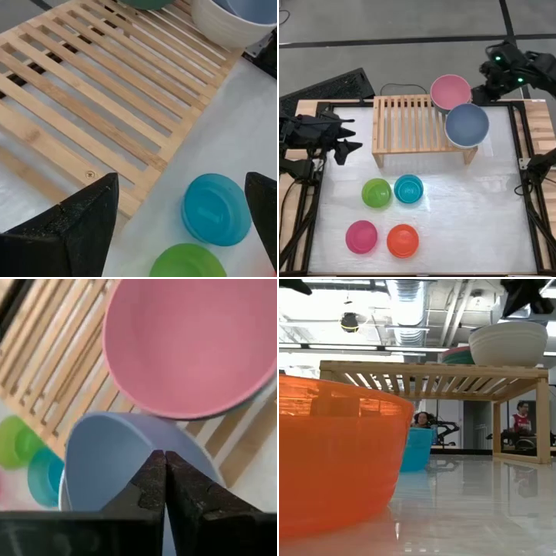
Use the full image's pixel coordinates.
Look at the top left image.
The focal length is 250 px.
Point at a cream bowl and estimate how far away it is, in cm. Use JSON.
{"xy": [227, 22], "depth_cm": 35.6}
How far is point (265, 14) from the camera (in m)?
0.396
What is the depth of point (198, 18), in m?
0.387
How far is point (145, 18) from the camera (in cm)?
39.1
